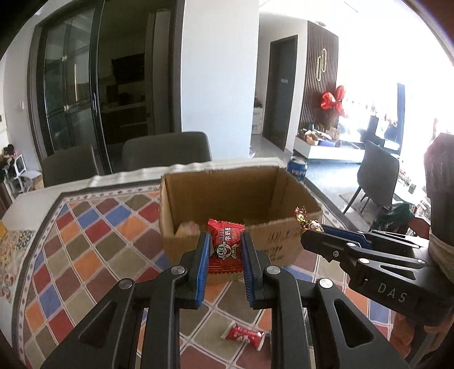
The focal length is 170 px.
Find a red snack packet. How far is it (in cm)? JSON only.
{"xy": [226, 233], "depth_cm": 11.9}
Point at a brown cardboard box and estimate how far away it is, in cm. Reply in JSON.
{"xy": [260, 197], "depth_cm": 37.3}
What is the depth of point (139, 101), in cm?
268.0
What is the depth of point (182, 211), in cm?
34.4
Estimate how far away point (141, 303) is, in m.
0.061
